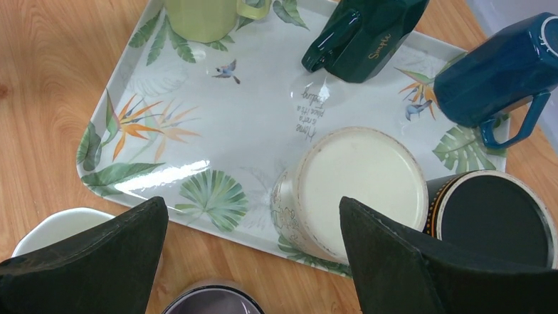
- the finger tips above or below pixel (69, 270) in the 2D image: above
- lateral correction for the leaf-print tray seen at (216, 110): left
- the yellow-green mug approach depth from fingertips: 25.4 cm
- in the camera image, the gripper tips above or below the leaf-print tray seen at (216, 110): below
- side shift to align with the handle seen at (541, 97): right 28.5 cm
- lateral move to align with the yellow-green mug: left 5.4 cm
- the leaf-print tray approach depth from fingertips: 18.3 cm
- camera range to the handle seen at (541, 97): 29.6 cm
